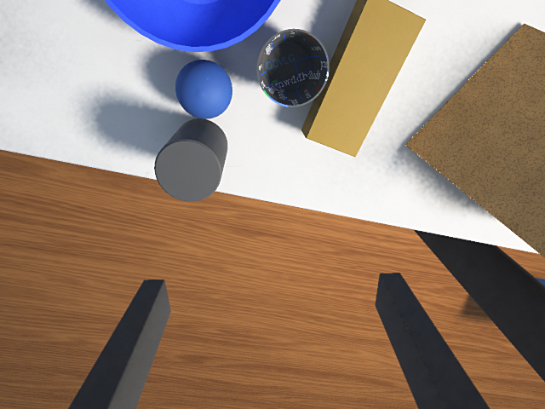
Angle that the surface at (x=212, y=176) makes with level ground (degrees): 0
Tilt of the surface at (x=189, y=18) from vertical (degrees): 50
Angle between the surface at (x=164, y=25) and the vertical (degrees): 35
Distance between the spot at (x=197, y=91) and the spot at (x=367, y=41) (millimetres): 118
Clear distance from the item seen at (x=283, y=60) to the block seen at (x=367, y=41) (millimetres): 7
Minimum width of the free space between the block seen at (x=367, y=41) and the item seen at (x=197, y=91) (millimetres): 60
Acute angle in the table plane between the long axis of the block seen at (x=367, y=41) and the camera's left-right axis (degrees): 68
